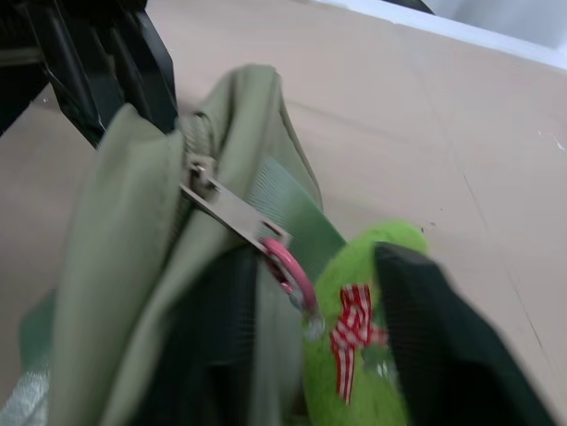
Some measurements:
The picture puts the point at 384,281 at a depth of 8.7 cm.
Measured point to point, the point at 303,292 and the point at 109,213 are 5.8 cm apart.
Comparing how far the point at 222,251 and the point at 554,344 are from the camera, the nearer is the point at 222,251.
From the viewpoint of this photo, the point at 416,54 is 56.0 cm away.
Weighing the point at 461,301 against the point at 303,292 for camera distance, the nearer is the point at 461,301.
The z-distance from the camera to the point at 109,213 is 8.1 cm.
